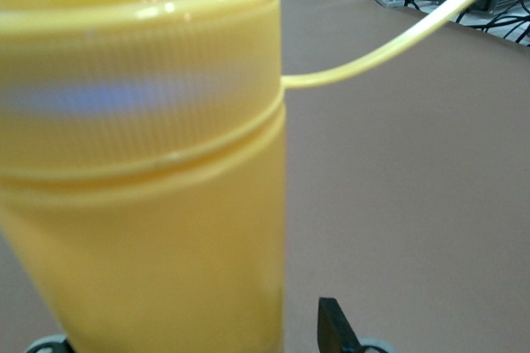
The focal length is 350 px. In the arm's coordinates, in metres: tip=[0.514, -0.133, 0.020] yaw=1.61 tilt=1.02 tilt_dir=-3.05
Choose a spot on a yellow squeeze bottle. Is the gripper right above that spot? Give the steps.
Yellow squeeze bottle: pixel (122, 108)
Going straight down, the gripper lands at: (224, 306)
Error right in the image ≈ -0.007 m
Error up in the image ≈ -0.021 m (measured in the arm's xy plane; from this camera angle, the point appears above the landing spot)
Image right, in the arm's axes = (cos(yaw), sin(yaw)) = (cos(1.61), sin(1.61)) = (-0.039, 0.999)
Image up, in the arm's axes = (-sin(yaw), cos(yaw)) = (-0.999, -0.039)
Move = error right × image right + error up × image up = -0.007 × (-0.039, 0.999) + (-0.021) × (-0.999, -0.039) = (0.021, -0.006) m
Goal = tip + move = (0.514, -0.133) + (0.021, -0.006) = (0.535, -0.139) m
Length of the move = √(0.021² + (-0.006)²) = 0.022 m
Lined up (within 0.02 m)? 0.022 ≥ 0.02, so no
